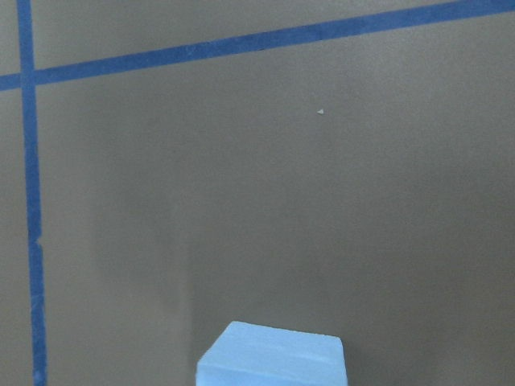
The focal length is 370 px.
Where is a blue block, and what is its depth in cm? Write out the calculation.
Position in the image: (251, 355)
Edges: (204, 353), (343, 353)
Size in the image = 343 - 204 = 139 px
True size ≈ 6.5 cm
Depth = focal length × true size / size in the image = 370 × 6.5 / 139 = 17.3 cm
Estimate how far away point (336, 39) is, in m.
0.205
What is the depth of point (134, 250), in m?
0.221
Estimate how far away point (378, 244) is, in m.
0.197
